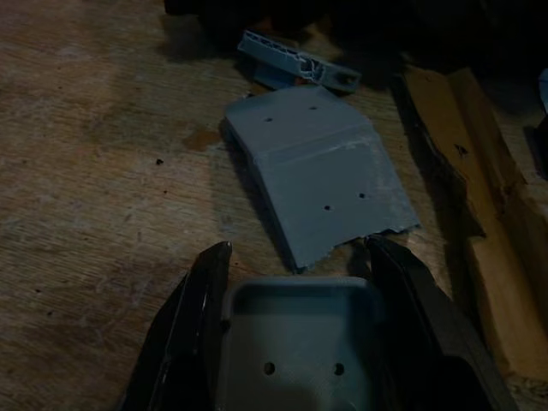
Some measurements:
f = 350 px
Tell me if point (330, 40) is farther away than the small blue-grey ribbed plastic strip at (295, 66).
Yes.
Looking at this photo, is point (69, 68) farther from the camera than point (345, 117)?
Yes.
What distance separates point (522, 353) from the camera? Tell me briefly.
Somewhere near 0.090 meters.
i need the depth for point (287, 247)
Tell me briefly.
It's about 0.113 meters away.
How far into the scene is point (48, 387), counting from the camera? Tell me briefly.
Maybe 0.093 meters.
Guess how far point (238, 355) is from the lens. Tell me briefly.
Somewhere near 0.092 meters.
